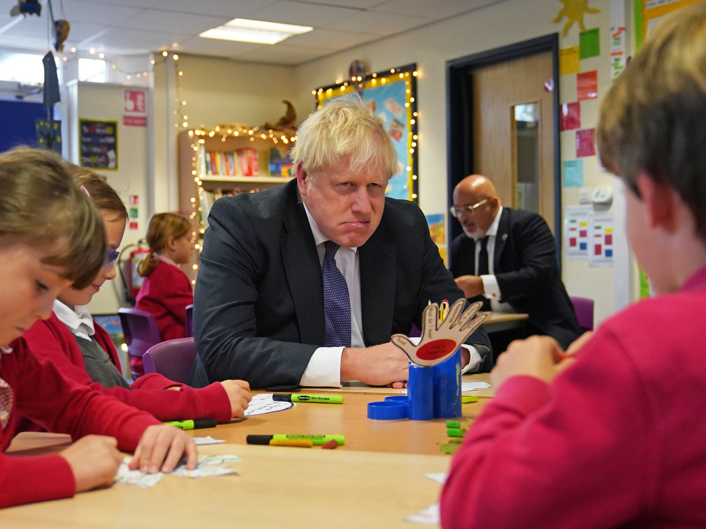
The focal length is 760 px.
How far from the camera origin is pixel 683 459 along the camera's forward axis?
0.59 meters

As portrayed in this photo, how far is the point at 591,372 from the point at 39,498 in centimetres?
68

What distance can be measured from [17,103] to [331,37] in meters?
3.79

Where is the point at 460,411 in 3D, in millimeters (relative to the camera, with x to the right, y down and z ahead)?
(201, 275, 1415)

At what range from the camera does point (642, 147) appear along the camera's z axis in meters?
0.65

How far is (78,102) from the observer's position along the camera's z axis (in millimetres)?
6793

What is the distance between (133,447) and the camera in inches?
44.9

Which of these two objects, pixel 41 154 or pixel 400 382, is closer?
pixel 41 154

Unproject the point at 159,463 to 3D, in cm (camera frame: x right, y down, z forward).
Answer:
(-27, 27, 104)

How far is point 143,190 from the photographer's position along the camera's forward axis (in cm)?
714

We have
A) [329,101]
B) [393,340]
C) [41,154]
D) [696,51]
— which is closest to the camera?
[696,51]

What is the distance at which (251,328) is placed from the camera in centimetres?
190

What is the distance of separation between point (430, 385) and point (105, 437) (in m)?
0.59

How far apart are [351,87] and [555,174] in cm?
245

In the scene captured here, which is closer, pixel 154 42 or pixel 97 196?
pixel 97 196

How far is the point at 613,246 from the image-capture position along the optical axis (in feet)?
15.7

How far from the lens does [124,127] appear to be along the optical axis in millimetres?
6980

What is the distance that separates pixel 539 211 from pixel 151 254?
2.72 m

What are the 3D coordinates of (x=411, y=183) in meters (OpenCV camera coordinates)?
(0.49, -0.68, 6.36)

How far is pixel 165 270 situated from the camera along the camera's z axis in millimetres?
4543

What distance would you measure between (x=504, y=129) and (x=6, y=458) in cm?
517

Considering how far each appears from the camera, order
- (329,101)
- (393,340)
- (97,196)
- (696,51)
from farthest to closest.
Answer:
(329,101)
(97,196)
(393,340)
(696,51)

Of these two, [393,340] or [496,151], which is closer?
[393,340]
